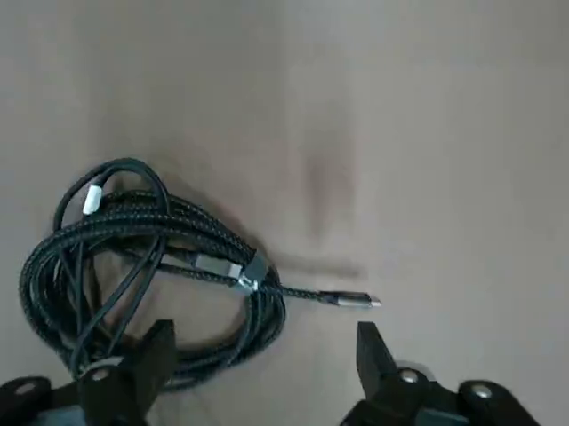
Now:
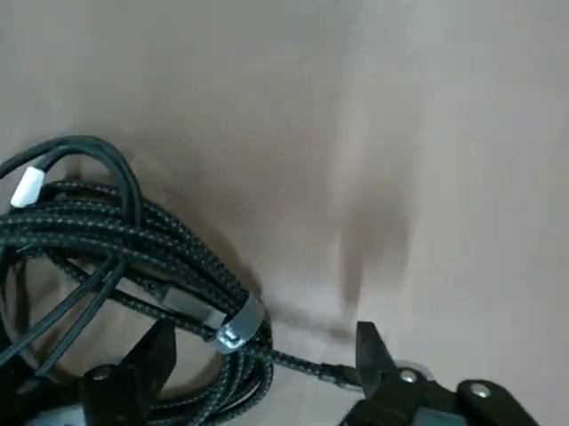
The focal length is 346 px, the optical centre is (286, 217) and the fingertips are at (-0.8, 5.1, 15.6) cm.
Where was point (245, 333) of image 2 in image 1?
[258, 277]
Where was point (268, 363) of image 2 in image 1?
[278, 298]
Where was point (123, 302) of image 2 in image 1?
[168, 270]
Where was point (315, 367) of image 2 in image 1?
[313, 294]
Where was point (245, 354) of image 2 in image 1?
[261, 292]
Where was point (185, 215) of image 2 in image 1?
[200, 201]
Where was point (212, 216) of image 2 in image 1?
[219, 197]
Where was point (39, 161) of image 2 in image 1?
[97, 180]
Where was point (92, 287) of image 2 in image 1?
[143, 266]
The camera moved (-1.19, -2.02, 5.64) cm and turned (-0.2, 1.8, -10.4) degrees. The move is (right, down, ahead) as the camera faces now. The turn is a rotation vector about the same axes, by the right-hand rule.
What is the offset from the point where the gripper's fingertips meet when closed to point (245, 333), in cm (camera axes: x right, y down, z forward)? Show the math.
Same point in image 1: (258, 277)
Lens distortion: small
Without the rotation = (258, 277) rotated by (0.2, -1.8, 10.4) degrees = (237, 269)
Shift in y = 269 - 333 = -64 px
Pixels from centre = 269 - 217 = 52 px
Depth = (focal length * move down - pixels from centre * move ahead) / shift = (346 * (-2.02) - 52 * 5.64) / (-64) = (-698.92 - 293.28) / (-64) = -992.2 / (-64) = 15.5 cm
Right of the camera = (x - centre x) * depth / focal length = (245 - 286) * 15.5 / 346 = -1.8 cm
Down from the camera = (y - centre y) * depth / focal length = (333 - 217) * 15.5 / 346 = 5.2 cm
Offset = (right, down, depth) - fingertips = (-1.8, 5.2, 15.5) - (-0.8, 5.1, 15.6) = (-1.0, 0.1, -0.1) cm
Between the fingers? yes
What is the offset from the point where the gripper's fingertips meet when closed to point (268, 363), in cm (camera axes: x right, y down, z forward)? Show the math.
Same point in image 1: (278, 298)
Lens distortion: small
Without the rotation = (278, 298) rotated by (0.2, -1.8, 10.4) degrees = (253, 293)
Shift in y = 293 - 363 = -70 px
Pixels from centre = 293 - 217 = 76 px
Depth = (focal length * move down - pixels from centre * move ahead) / shift = (346 * (-2.02) - 76 * 5.64) / (-70) = (-698.92 - 428.64) / (-70) = -1127.56 / (-70) = 16.1 cm
Right of the camera = (x - centre x) * depth / focal length = (268 - 286) * 16.1 / 346 = -0.8 cm
Down from the camera = (y - centre y) * depth / focal length = (363 - 217) * 16.1 / 346 = 6.8 cm
Offset = (right, down, depth) - fingertips = (-0.8, 6.8, 16.1) - (-0.8, 5.1, 15.6) = (0.0, 1.7, 0.5) cm
Between the fingers? no
